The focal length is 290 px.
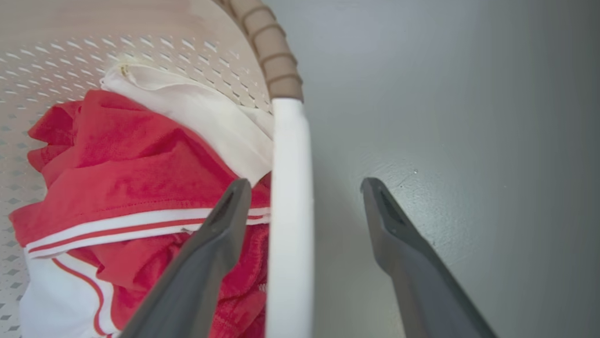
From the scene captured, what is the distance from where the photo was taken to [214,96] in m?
0.18

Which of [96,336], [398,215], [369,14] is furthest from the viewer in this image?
[369,14]

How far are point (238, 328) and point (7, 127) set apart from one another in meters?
0.23

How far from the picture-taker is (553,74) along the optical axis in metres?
0.18

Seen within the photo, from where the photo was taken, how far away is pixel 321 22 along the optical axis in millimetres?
214

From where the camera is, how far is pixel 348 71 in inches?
8.19

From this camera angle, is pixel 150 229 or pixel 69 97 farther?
pixel 69 97

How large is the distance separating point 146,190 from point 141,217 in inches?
0.62

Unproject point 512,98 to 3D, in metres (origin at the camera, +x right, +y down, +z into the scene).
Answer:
(0.140, -0.046, 0.185)

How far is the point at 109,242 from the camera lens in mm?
162

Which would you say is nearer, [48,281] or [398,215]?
[398,215]

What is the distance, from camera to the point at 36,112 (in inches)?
8.41

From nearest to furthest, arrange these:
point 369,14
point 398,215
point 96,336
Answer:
point 398,215, point 96,336, point 369,14

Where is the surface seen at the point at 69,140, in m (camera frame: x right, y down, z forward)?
(-0.185, -0.023, 0.221)

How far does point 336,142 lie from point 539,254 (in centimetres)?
14.5

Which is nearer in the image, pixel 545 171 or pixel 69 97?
pixel 545 171

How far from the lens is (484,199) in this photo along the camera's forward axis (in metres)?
0.18

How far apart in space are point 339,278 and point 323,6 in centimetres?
20.2

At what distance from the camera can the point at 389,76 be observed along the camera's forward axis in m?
0.20

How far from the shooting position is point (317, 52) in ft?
0.70

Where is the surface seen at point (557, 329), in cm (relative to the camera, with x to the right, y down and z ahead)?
(15.7, 9.8, 16.9)

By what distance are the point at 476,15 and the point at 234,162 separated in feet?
0.64

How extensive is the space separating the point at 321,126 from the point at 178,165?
3.98 inches
